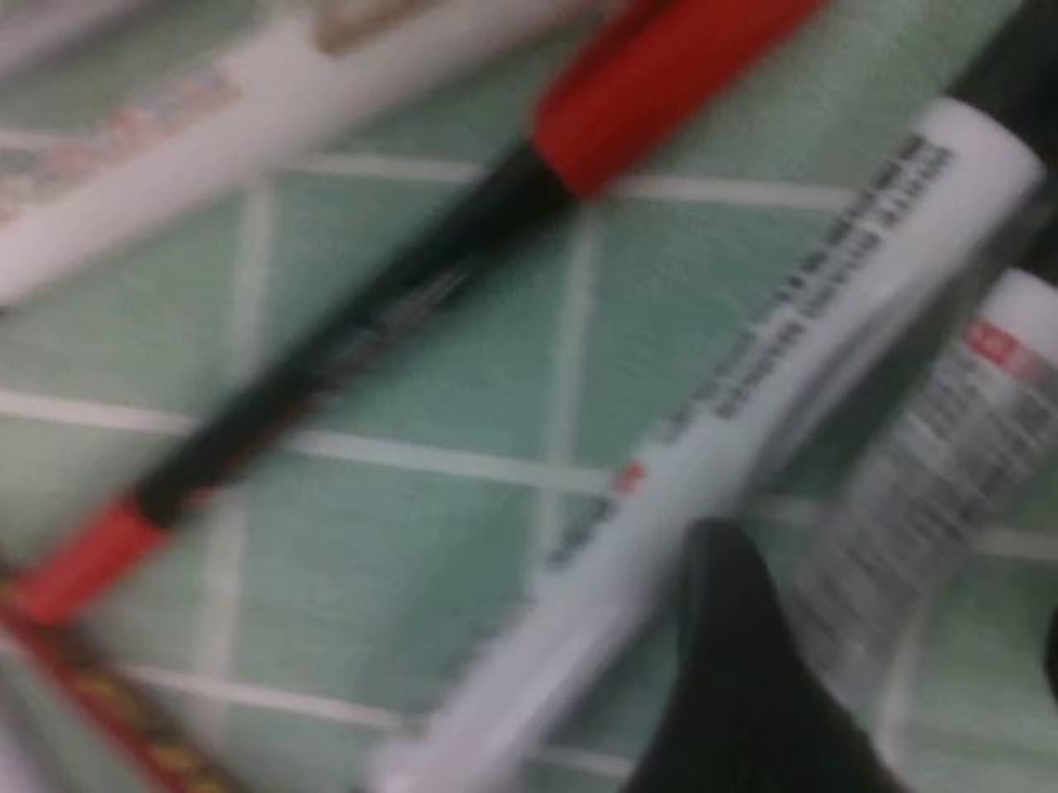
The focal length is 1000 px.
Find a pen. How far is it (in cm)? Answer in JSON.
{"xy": [971, 164], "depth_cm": 11.0}
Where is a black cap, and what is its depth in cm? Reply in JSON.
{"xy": [1012, 81], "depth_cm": 10.9}
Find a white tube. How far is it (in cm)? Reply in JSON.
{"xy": [225, 123], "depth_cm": 13.7}
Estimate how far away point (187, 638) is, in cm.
15.2
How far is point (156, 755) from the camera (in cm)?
14.9
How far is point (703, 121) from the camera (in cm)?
12.7
